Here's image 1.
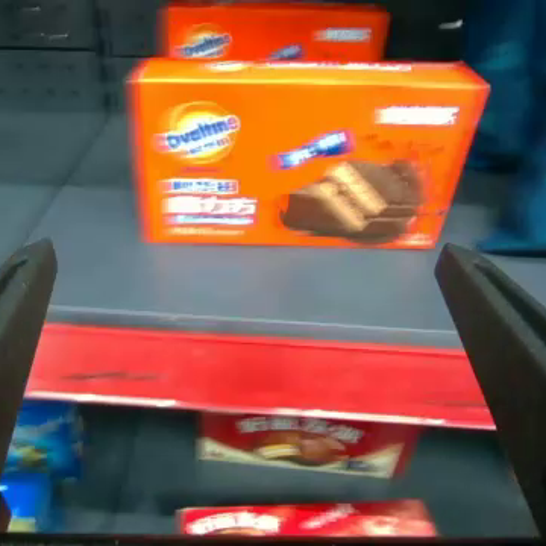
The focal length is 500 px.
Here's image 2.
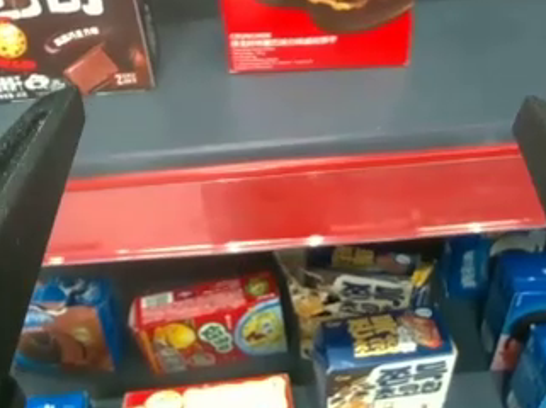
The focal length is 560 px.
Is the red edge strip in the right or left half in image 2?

right

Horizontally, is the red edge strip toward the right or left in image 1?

left

